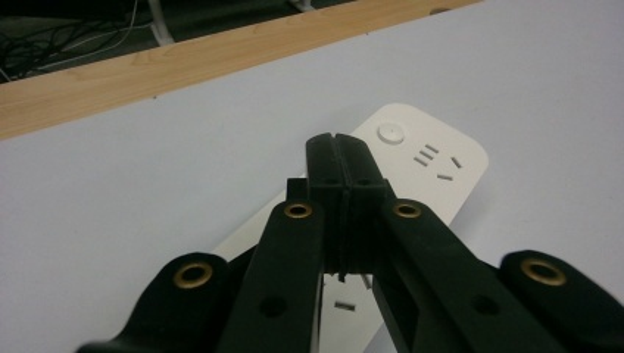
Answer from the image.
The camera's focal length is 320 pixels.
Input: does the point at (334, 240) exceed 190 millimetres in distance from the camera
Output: Nope.
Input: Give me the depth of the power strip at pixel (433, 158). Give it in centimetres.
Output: 16.8 centimetres or so.
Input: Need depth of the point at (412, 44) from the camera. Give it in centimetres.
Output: Somewhere near 30.9 centimetres.
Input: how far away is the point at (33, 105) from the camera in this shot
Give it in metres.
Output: About 0.244 metres from the camera.
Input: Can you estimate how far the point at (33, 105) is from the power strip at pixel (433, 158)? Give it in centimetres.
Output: The distance is about 29.3 centimetres.
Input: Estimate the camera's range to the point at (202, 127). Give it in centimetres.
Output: That's 21.6 centimetres.
